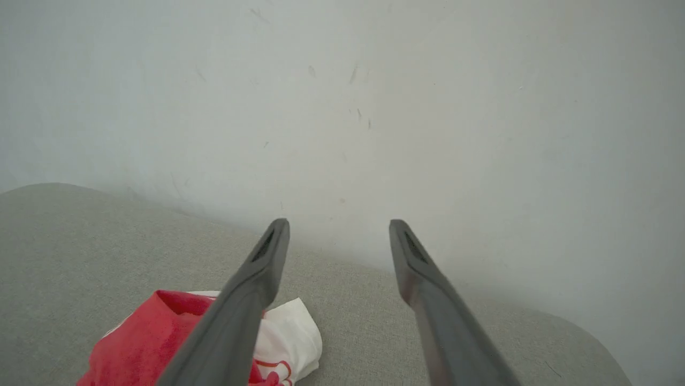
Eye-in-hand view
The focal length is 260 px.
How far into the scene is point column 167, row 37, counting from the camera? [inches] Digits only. 16.5
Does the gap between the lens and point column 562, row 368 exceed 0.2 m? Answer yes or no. yes
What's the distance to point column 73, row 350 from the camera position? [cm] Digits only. 24.2
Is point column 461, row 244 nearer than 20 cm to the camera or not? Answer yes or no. no
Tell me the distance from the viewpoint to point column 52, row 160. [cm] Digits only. 69.5
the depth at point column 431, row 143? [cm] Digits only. 39.2
